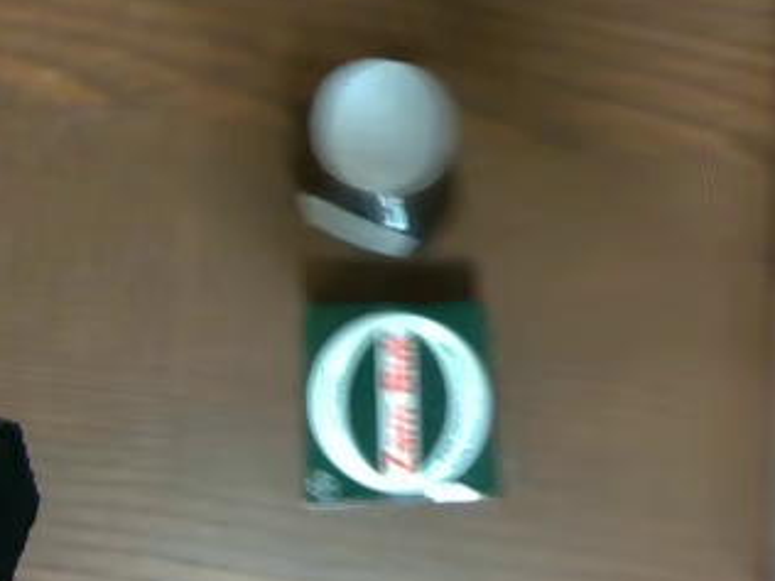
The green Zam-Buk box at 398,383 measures 6.1 centimetres across.
